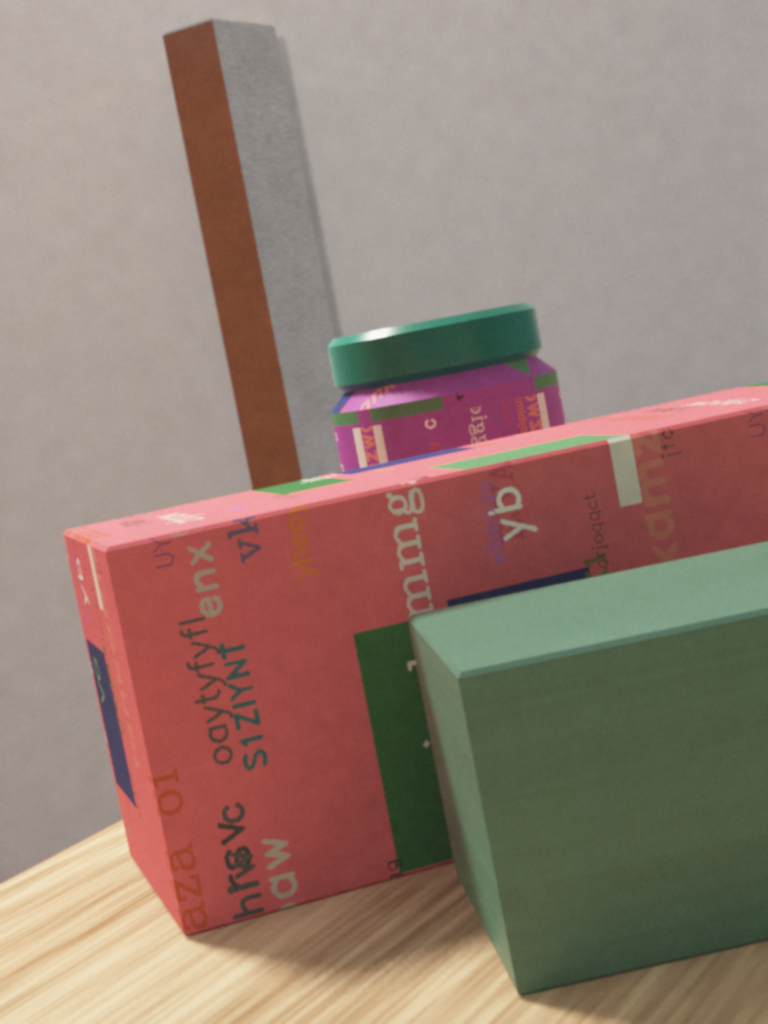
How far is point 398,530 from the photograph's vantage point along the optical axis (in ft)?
1.090

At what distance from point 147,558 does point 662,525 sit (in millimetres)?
100

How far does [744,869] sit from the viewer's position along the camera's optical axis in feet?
0.875

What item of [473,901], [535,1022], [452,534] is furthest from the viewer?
[452,534]

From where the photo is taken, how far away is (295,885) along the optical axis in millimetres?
329

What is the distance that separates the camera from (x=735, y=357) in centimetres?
300.9

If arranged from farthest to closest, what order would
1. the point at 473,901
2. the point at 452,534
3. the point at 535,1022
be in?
the point at 452,534, the point at 473,901, the point at 535,1022

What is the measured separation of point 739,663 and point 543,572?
80 millimetres

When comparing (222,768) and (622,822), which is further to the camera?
(222,768)

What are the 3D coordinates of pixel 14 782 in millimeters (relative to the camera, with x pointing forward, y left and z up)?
(2820, 581, -425)

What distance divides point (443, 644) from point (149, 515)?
0.109 metres

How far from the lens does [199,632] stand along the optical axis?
12.69 inches

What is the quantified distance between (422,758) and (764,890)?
0.085 metres

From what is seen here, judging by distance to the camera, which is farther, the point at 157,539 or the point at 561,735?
the point at 157,539

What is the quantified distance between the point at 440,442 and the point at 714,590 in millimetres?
190

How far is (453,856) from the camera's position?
1.076 feet

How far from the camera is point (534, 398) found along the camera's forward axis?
18.92 inches

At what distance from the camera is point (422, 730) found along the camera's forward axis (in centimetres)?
33.5

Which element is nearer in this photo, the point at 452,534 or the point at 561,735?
the point at 561,735

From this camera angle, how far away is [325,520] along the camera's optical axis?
0.328m

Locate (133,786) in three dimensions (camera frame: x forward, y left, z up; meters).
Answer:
(0.352, 0.049, -0.054)

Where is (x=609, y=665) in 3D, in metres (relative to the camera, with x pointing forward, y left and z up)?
(0.262, -0.033, -0.022)

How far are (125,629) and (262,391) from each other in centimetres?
235.7
